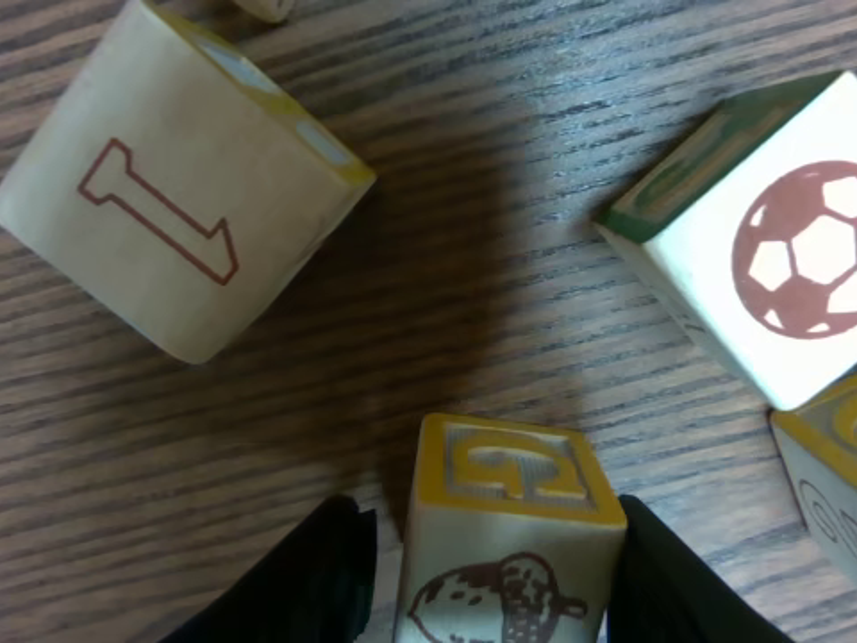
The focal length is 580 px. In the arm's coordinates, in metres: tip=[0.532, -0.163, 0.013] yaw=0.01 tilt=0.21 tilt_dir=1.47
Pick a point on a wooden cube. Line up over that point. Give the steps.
Wooden cube: at (516, 518)
Spot straight below the gripper: (463, 528)
Error right in the picture ≈ 0.007 m
Error up in the picture ≈ 0.012 m
Picture right, in the arm's axes = (cos(yaw), sin(yaw)) = (cos(0.01), sin(0.01)) = (1.000, 0.010)
Picture up, in the arm's axes = (-sin(yaw), cos(yaw)) = (-0.010, 1.000)
Move = error right × picture right + error up × picture up = 0.007 × (1.000, 0.010) + 0.012 × (-0.010, 1.000) = (0.007, 0.012) m
Goal = tip + move = (0.532, -0.163) + (0.007, 0.012) = (0.539, -0.151) m
Distance to move = √(0.007² + 0.012²) = 0.014 m
Lined up before the move (within 0.02 m)? 0.014 < 0.02, so yes
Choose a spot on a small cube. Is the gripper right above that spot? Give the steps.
Small cube: at (179, 188)
Spot straight below the gripper: (463, 528)
Error right in the picture ≈ -0.032 m
Error up in the picture ≈ 0.054 m
Picture right, in the arm's axes = (cos(yaw), sin(yaw)) = (cos(0.01), sin(0.01)) = (1.000, 0.010)
Picture up, in the arm's axes = (-sin(yaw), cos(yaw)) = (-0.010, 1.000)
Move = error right × picture right + error up × picture up = -0.032 × (1.000, 0.010) + 0.054 × (-0.010, 1.000) = (-0.033, 0.054) m
Goal = tip + move = (0.532, -0.163) + (-0.033, 0.054) = (0.499, -0.109) m
Distance to move = √((-0.033)² + 0.054²) = 0.063 m
Lined up (within 0.02 m)? 0.063 ≥ 0.02, so no
